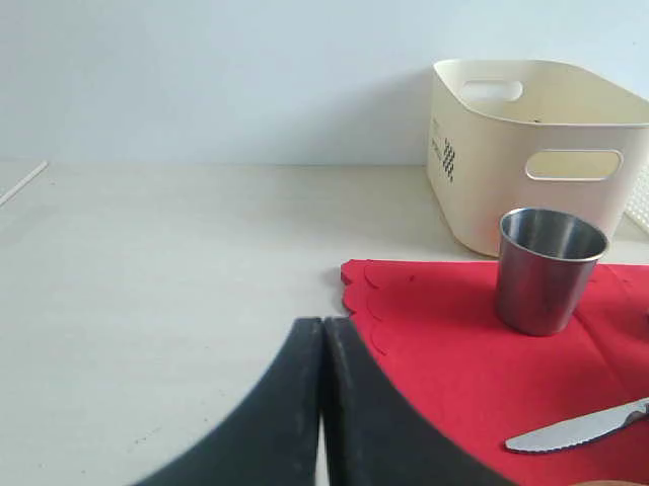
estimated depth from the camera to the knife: 12.4 inches
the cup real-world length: 4.0 inches
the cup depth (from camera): 14.1 inches
